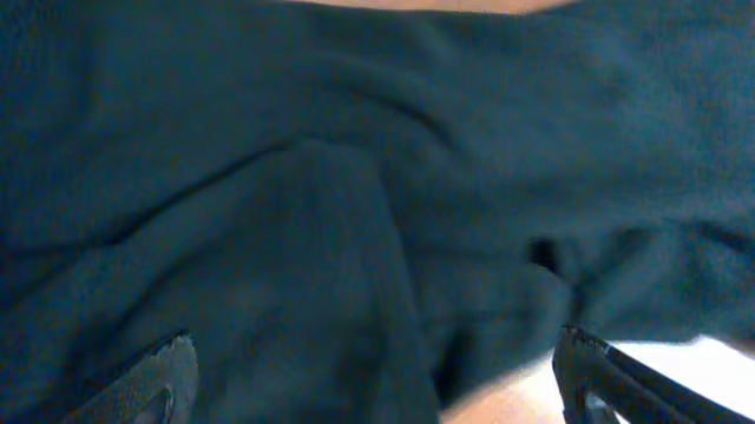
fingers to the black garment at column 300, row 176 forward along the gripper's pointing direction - 3.2 in.
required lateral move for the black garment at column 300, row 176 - Left.
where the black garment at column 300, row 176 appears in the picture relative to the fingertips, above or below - Above.
